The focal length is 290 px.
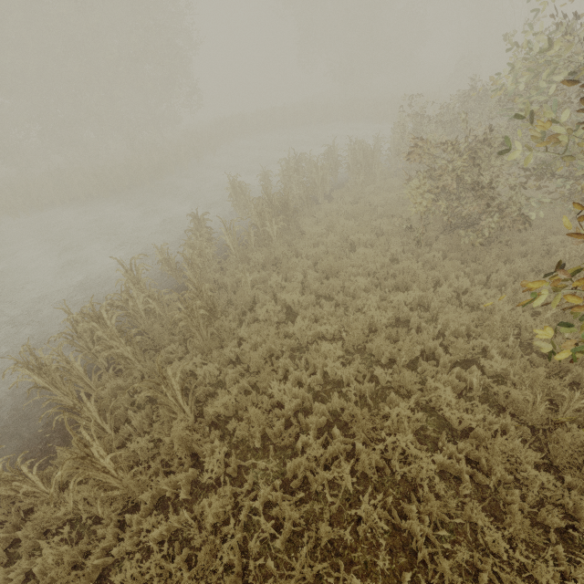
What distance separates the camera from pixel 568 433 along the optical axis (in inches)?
156

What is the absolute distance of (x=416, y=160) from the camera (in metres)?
7.92

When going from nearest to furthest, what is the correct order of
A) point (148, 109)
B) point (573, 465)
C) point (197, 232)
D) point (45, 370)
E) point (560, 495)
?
1. point (560, 495)
2. point (573, 465)
3. point (45, 370)
4. point (197, 232)
5. point (148, 109)

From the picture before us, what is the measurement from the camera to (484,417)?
16.5ft

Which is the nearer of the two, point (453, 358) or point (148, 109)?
point (453, 358)

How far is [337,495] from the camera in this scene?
4496 millimetres

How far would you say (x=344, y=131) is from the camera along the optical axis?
24250mm

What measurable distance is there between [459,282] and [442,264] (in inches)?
43.3

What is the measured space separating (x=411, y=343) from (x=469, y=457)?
2137 millimetres

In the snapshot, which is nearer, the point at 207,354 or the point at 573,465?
the point at 573,465

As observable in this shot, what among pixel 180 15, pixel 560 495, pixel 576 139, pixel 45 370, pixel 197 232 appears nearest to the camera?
pixel 560 495

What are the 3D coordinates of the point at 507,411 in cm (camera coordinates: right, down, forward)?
(356, 198, 481)

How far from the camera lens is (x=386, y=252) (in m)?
8.84

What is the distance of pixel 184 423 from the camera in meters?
5.18

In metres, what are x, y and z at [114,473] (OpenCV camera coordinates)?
(-2.70, 2.75, 4.44)

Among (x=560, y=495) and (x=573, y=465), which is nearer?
(x=560, y=495)

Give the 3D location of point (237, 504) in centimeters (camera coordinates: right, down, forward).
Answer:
(-86, 334, 460)

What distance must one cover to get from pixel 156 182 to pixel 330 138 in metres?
13.7

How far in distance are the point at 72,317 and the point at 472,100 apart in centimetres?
1562

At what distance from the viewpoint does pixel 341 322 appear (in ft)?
22.8
